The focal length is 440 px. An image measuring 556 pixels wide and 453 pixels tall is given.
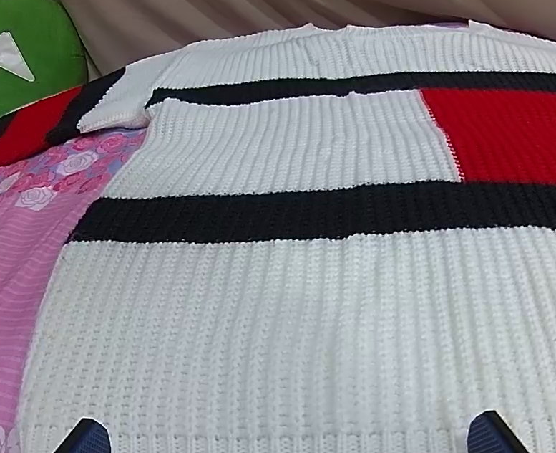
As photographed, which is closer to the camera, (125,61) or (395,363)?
(395,363)

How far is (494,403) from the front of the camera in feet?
0.39

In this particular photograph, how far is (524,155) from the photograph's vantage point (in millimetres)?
232

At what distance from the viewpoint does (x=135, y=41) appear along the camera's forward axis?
61.4 cm

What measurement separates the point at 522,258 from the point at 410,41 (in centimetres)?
30.7

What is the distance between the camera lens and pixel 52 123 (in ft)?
1.37

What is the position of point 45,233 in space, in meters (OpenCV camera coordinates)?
(-0.154, 0.000, 0.266)

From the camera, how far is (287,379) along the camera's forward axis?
14.2 centimetres

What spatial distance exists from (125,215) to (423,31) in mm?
349

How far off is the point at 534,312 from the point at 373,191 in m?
0.10

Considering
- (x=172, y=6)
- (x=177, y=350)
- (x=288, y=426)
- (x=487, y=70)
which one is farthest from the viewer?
(x=172, y=6)

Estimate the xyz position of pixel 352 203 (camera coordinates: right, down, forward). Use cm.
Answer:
(3.6, -1.1, 21.7)

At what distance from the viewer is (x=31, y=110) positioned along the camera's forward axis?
47.6 cm

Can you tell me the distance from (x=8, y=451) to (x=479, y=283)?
0.661 ft

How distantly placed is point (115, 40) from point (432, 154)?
56.0cm

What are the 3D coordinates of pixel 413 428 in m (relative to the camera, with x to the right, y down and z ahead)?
(0.042, 0.060, 0.120)

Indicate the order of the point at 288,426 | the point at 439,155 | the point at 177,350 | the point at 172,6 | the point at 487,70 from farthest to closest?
the point at 172,6 > the point at 487,70 > the point at 439,155 > the point at 177,350 > the point at 288,426

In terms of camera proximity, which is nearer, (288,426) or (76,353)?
(288,426)

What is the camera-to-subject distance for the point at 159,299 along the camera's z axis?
0.18 meters

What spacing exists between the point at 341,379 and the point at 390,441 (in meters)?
0.03

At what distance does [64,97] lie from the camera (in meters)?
0.47

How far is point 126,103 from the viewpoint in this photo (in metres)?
0.39

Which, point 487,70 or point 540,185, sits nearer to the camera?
point 540,185
